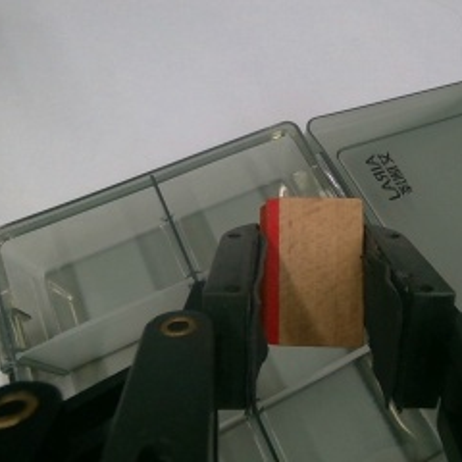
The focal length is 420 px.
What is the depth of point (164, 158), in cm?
22.0
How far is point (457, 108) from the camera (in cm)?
22.8
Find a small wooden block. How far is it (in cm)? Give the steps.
Pixel: (310, 226)
Edges: (312, 199), (312, 345)
Apparent size = 345 − 199 = 146 px
Actual size ≈ 3.2 cm
Distance = focal length × actual size / apparent size = 420 × 3.2 / 146 = 9.2 cm
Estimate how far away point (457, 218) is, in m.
0.20
